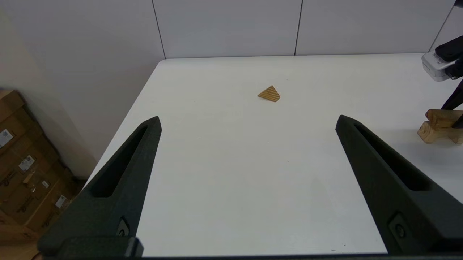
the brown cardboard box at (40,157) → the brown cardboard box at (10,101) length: 10.6 in
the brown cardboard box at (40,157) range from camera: 39.6 in
